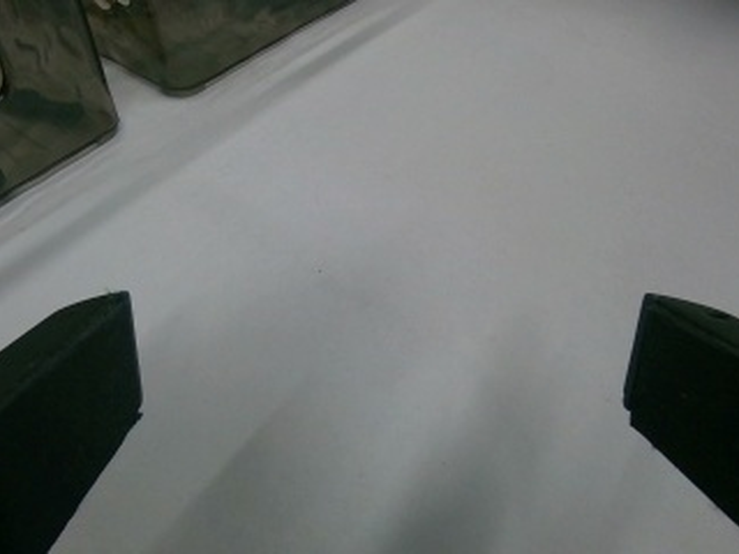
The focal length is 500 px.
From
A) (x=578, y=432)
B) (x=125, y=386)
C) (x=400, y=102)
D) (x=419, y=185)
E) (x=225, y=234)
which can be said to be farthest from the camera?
(x=400, y=102)

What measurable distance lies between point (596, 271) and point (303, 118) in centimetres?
12.5

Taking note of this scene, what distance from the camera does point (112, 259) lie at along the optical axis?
0.15m

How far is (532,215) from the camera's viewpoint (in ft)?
0.60

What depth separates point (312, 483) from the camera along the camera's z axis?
0.12m

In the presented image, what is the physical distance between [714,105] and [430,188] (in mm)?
157

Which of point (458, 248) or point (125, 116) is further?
point (125, 116)

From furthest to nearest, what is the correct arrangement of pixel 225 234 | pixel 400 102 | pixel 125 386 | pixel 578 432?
1. pixel 400 102
2. pixel 225 234
3. pixel 578 432
4. pixel 125 386

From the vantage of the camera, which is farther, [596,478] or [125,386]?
[596,478]

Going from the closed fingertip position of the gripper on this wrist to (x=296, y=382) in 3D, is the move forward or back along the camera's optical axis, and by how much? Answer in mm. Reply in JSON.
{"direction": "forward", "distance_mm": 20}

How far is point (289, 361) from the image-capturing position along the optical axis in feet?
0.45

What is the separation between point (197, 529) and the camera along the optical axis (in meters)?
0.11

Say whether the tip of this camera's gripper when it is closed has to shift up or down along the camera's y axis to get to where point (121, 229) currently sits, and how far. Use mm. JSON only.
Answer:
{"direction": "up", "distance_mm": 23}

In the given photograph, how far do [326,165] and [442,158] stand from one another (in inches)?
1.80

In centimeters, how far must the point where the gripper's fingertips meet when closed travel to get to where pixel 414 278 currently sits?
4.8

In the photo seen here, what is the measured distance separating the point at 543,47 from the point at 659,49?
6.4 centimetres

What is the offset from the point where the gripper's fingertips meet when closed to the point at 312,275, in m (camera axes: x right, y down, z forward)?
(-0.020, -0.008, 0.042)

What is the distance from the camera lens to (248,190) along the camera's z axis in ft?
0.58

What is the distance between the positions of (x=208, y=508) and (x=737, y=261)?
18.7 centimetres

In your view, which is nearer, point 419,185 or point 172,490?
point 172,490

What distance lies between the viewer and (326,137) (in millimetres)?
198

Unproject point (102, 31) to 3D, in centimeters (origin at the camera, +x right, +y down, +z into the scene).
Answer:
(-11.1, -10.3, 20.1)

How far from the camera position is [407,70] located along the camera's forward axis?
23.4 centimetres

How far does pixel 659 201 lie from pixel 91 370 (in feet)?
0.66

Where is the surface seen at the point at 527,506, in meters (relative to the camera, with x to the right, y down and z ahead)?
(0.038, 0.055, 0.122)

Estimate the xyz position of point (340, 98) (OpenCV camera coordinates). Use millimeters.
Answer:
(-13, -77, 216)

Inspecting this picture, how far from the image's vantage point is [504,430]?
0.13 metres
